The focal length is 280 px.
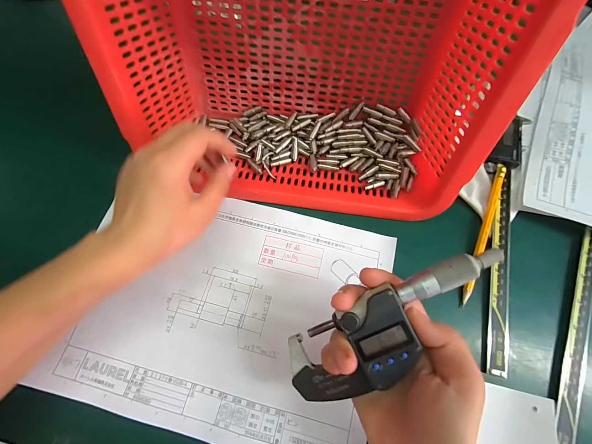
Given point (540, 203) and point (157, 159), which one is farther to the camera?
point (540, 203)

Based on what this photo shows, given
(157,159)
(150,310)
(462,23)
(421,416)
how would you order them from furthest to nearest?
(150,310) → (462,23) → (157,159) → (421,416)

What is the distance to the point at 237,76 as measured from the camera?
0.971 feet

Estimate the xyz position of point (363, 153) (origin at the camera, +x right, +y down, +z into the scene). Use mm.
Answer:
(73, -74, 305)

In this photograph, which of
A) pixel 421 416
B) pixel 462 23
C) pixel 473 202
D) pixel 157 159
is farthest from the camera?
pixel 473 202

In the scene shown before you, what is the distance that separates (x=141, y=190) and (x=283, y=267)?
14.3 cm

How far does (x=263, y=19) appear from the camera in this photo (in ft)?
0.843

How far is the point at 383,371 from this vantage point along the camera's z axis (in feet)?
0.593

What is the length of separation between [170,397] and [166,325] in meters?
0.058

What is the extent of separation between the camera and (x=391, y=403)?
0.598 ft

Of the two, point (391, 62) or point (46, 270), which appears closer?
point (46, 270)

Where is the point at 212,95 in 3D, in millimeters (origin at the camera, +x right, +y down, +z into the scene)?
(-93, -141, 314)

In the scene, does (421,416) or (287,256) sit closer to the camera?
(421,416)

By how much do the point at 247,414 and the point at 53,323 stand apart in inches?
6.31

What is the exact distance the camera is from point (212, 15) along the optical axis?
0.259 meters

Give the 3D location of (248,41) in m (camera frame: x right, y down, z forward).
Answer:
(-0.046, -0.174, 0.271)

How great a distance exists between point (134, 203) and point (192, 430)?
19.1 cm

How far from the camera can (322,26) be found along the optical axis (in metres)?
0.254

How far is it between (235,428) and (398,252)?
0.212 m

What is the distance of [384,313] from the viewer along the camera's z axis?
184 mm

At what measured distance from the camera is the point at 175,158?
0.643 feet

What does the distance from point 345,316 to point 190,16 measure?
0.296 metres

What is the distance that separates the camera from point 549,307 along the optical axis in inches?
10.38
